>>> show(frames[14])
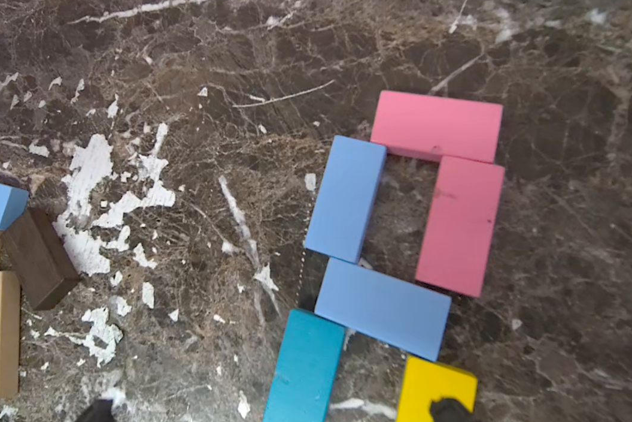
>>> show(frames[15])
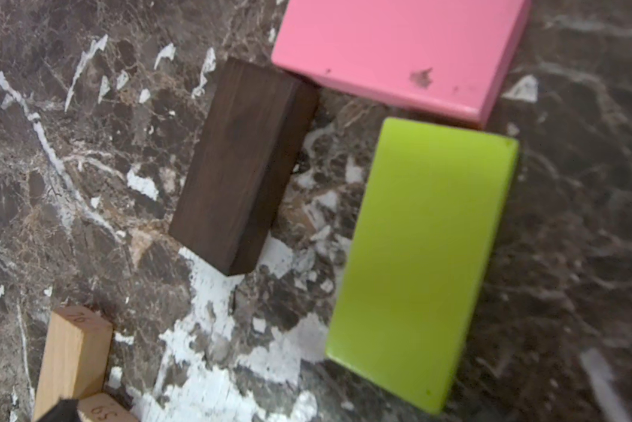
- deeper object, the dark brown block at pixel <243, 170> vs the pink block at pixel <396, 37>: The dark brown block.
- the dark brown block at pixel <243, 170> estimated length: 2.4 inches.
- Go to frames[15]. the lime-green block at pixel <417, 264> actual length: 2.3 inches.
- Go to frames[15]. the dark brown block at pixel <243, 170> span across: 1.3 inches.
